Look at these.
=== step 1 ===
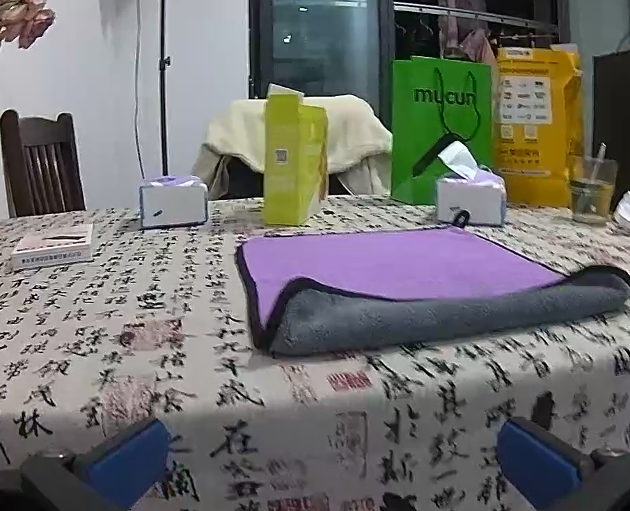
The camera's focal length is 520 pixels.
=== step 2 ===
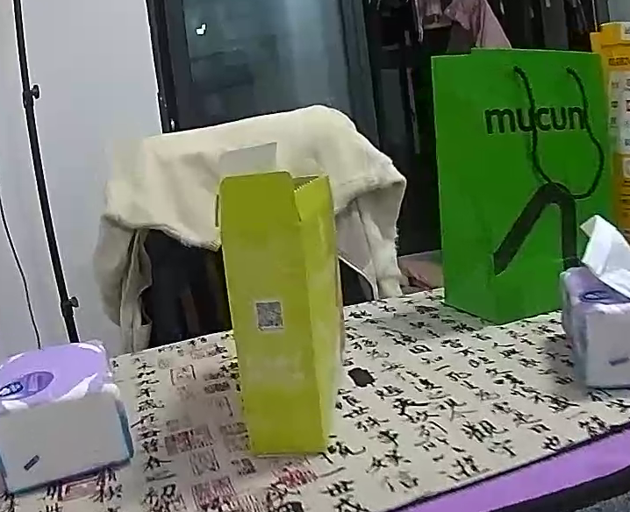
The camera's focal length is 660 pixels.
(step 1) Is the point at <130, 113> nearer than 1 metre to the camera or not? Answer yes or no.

no

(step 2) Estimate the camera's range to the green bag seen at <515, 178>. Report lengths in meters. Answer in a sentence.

The depth of the green bag seen at <515, 178> is 0.622 metres.

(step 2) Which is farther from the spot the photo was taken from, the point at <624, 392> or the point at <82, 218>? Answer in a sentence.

Ranking the point at <624, 392> and the point at <82, 218> by depth, the farther comes out as the point at <82, 218>.

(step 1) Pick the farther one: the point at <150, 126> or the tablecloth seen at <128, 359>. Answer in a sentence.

In terms of distance to the camera, between the point at <150, 126> and the tablecloth seen at <128, 359> the larger belongs to the point at <150, 126>.

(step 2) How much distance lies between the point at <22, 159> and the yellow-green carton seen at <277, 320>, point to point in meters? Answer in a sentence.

As the crow flies, the point at <22, 159> to the yellow-green carton seen at <277, 320> is 1.488 metres.

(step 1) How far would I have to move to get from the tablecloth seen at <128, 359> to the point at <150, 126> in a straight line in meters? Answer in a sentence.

In the real scene, the tablecloth seen at <128, 359> and the point at <150, 126> are separated by 1.869 metres, point to point.

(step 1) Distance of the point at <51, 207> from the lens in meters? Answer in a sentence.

Along the camera's viewing axis, the point at <51, 207> is 1.232 metres out.

